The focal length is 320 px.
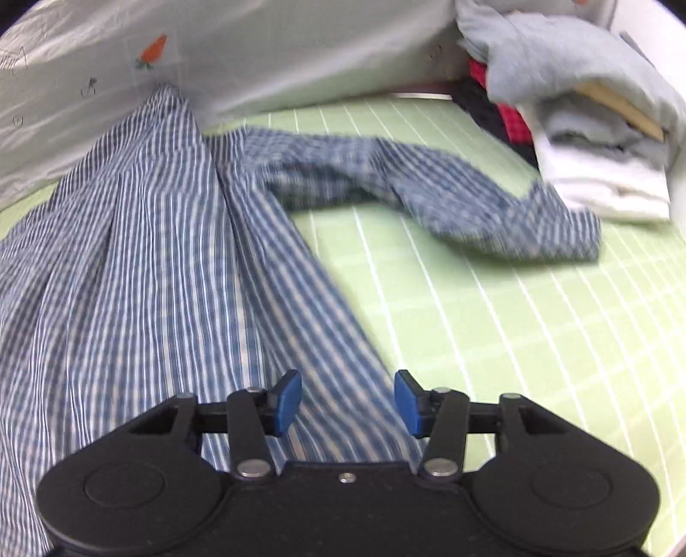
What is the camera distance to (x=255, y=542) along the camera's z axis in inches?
1.46

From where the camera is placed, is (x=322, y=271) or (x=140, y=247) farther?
(x=140, y=247)

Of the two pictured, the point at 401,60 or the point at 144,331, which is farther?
the point at 401,60

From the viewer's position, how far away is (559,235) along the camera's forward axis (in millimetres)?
253

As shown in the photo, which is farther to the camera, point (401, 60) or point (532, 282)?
point (401, 60)

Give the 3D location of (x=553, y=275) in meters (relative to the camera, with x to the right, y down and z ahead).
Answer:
(0.177, -0.020, 0.237)

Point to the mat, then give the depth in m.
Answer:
(514, 343), 0.202 m

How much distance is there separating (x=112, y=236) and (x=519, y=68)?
1.463 ft

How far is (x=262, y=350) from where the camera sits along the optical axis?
7.19 inches

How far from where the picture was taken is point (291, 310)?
209mm

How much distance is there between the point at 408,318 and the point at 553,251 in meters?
0.153

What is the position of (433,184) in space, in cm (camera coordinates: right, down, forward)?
(8.3, -11.3, 29.8)

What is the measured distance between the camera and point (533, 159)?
34.1 cm

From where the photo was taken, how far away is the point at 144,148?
1.031 ft

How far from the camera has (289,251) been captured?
0.748 ft

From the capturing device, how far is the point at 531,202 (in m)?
0.271

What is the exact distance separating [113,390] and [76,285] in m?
0.119

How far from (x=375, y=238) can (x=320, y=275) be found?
6.5 cm
